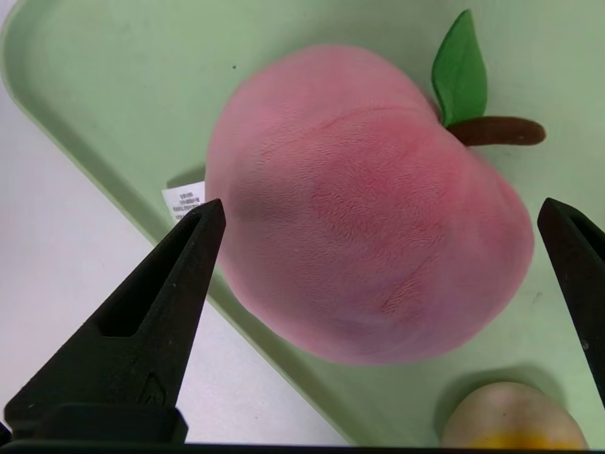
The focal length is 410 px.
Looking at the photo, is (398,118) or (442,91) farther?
(442,91)

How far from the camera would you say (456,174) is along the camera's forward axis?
0.344ft

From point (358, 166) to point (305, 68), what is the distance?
0.033 meters

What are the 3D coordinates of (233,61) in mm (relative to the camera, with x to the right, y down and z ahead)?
(-33, -81, 206)

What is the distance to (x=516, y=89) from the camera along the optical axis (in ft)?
0.607

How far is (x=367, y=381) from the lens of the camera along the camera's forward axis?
0.206 meters

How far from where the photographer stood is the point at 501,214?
10.9cm

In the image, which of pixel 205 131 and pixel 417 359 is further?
pixel 205 131

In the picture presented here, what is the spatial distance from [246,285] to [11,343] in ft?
0.600

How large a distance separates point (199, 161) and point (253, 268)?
0.355ft

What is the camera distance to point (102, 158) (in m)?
0.219

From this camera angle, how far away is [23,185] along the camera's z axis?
9.03 inches

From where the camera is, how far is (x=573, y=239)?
0.094 m

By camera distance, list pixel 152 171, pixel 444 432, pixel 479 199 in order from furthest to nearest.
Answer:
pixel 152 171 → pixel 444 432 → pixel 479 199

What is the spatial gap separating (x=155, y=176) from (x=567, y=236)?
0.610 feet

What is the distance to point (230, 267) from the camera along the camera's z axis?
131 millimetres

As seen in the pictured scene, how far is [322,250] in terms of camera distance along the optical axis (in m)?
0.108

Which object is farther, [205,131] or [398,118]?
[205,131]

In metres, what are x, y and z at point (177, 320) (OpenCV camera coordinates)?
(-0.026, 0.020, 0.089)

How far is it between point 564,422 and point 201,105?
22.3 centimetres

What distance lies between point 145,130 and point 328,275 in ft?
0.489

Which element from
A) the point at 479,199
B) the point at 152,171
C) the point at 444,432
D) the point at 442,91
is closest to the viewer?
the point at 479,199

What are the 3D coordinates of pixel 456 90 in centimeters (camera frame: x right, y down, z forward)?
(5.4, -4.8, 13.9)
